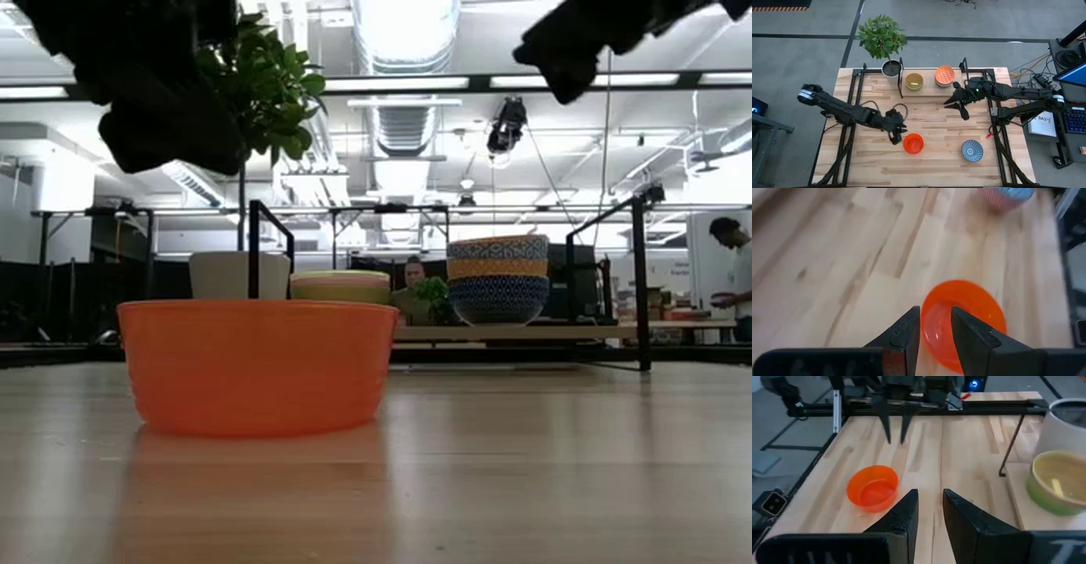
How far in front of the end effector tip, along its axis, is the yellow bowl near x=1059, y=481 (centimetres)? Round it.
21 centimeters
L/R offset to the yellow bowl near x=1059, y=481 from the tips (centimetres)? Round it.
Right by 27 centimeters
